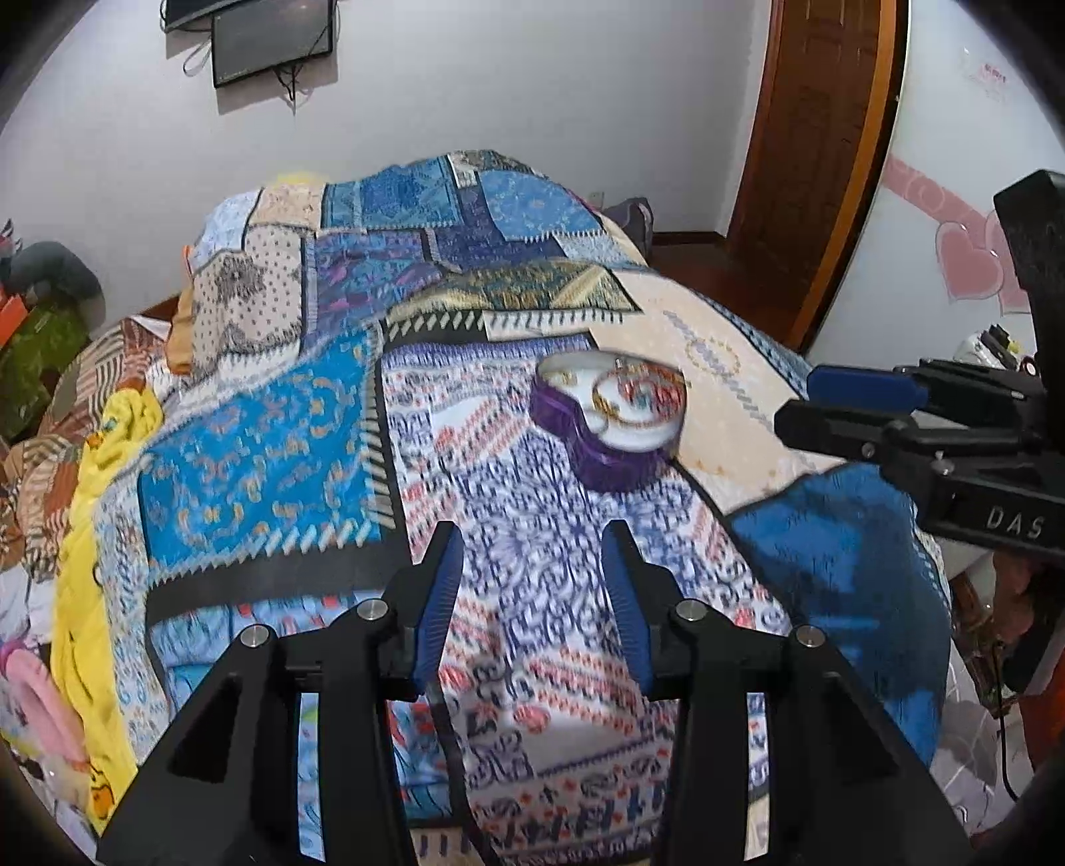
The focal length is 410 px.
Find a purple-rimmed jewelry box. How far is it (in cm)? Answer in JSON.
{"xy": [623, 464], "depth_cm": 20.6}
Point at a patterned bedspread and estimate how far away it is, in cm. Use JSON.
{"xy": [375, 323], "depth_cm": 32.2}
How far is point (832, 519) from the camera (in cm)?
19.0
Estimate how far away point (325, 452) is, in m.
0.237
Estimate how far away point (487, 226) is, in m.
0.644
